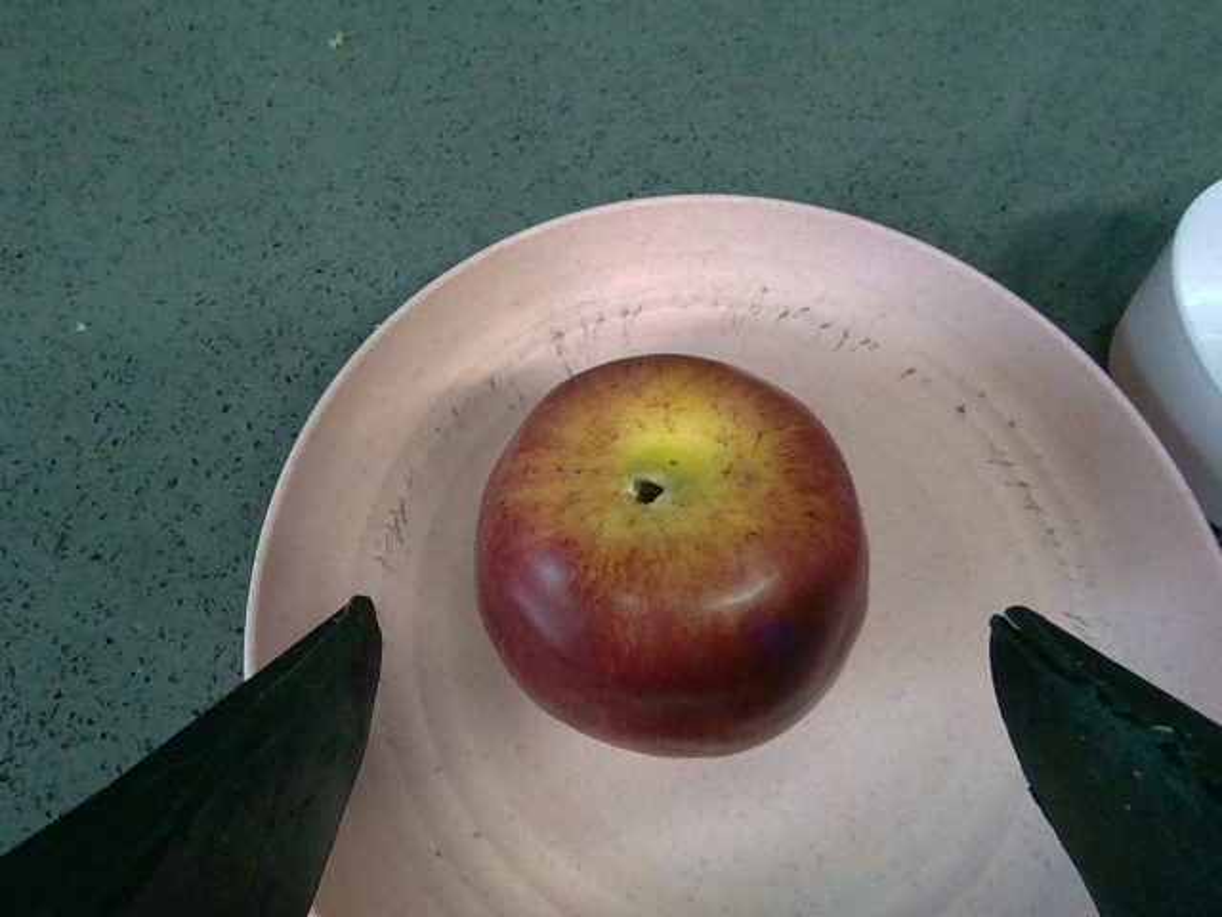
Would the robot find the apple narrow enough for its fingers, which open to 30mm? Answer in JSON.
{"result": false}
Relative to the photo, should the apple be pushed down or up so it arrives at the bowl located at (1165, 362)? Answer in JSON.
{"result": "up"}
is the apple closer to the camera than the bowl located at (1165, 362) or farther? one word please
Answer in JSON.
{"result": "closer"}
depth check: moving the apple to the plate located at (1012, 476), does it go closer to the camera or farther from it? Answer in JSON.
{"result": "farther"}
Would moving the plate located at (1012, 476) left or right bring it to the horizontal centre of the image? Answer in JSON.
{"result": "left"}
In this image, would the apple be right or left of the plate located at (1012, 476)? Answer in JSON.
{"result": "left"}
